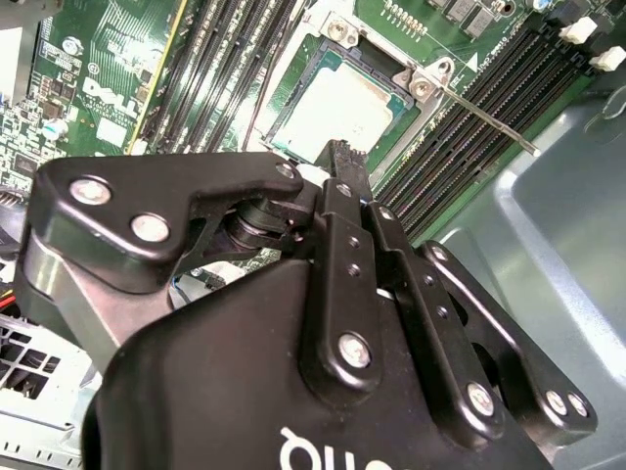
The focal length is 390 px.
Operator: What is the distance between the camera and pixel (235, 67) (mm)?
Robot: 180 millimetres
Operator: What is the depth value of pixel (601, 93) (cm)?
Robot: 17.8 centimetres
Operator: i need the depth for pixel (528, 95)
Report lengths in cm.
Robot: 18.4 centimetres
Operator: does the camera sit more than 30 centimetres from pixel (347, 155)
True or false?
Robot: false
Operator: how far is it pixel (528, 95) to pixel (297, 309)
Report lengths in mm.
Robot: 170 millimetres
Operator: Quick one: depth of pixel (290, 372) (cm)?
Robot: 6.6 centimetres
